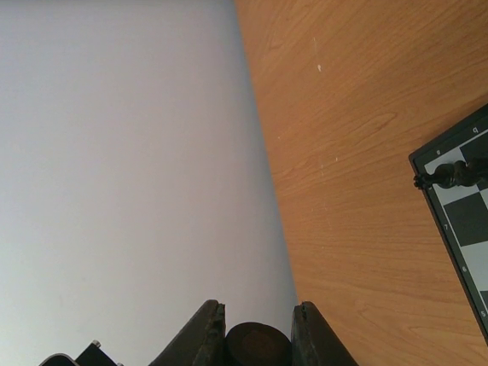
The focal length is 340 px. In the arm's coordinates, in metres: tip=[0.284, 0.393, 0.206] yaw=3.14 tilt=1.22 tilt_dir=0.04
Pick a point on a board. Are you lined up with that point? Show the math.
Board: pixel (482, 218)
Going straight down, the gripper lands at: (262, 314)
Error right in the image ≈ -0.059 m (as if seen from straight overhead; perspective puts the point's pixel right of the landing spot)
Error up in the image ≈ -0.045 m (as if seen from straight overhead; perspective puts the point's pixel above the landing spot)
Image right, in the arm's axes = (cos(yaw), sin(yaw)) = (cos(3.14), sin(3.14)) = (-1.000, 0.002)
Image up, in the arm's axes = (-sin(yaw), cos(yaw)) = (-0.002, -1.000)
Move = error right × image right + error up × image up = -0.059 × (-1.000, 0.002) + (-0.045) × (-0.002, -1.000) = (0.059, 0.045) m
Goal = tip + move = (0.284, 0.393) + (0.059, 0.045) = (0.343, 0.438) m
Distance to move = √(0.059² + 0.045²) = 0.074 m
Lined up (within 0.02 m)? 0.074 ≥ 0.02, so no
